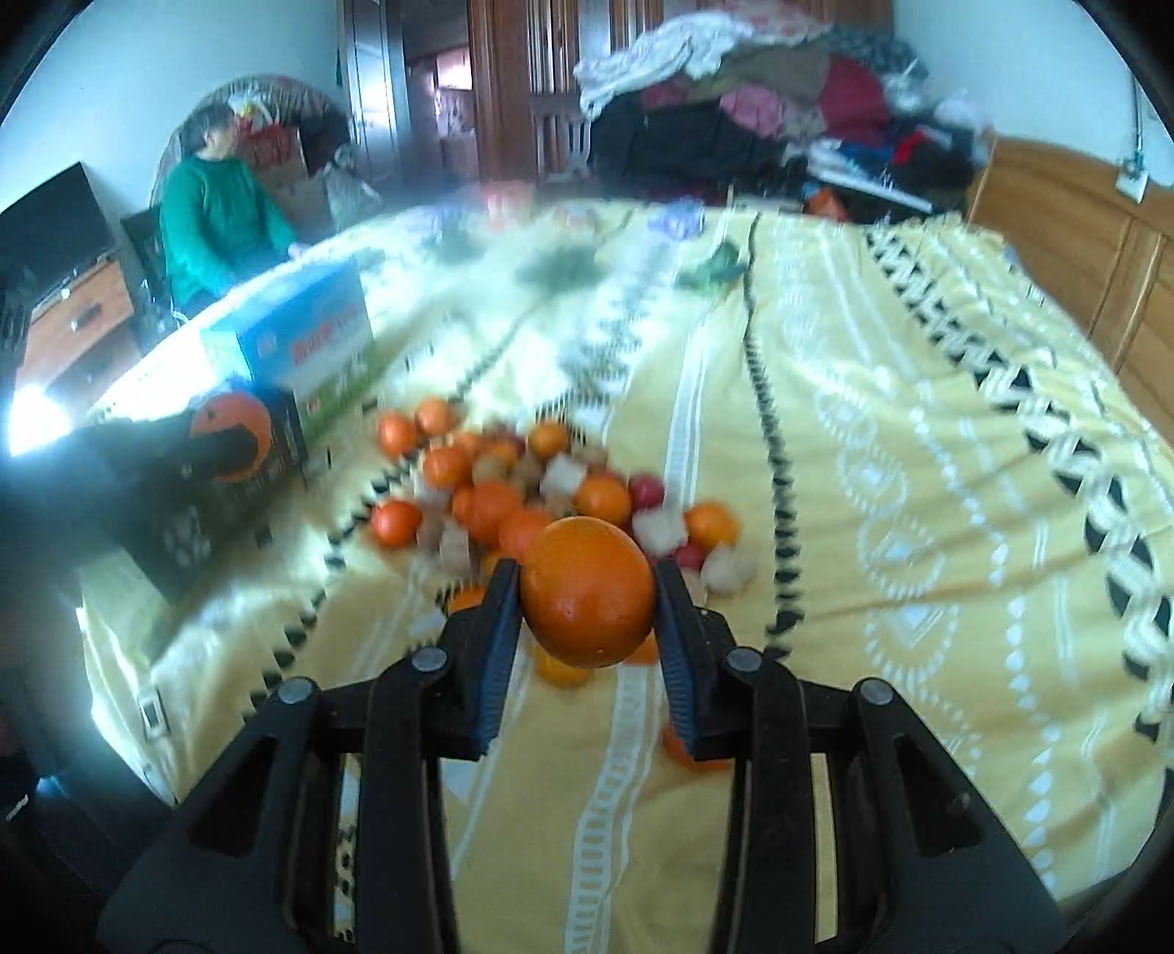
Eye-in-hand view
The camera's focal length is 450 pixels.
required jaw opening for the big orange @ x=588, y=594 ... 33mm
deeper of the big orange @ x=588, y=594 and the yellow patterned bedspread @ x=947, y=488 ... the yellow patterned bedspread
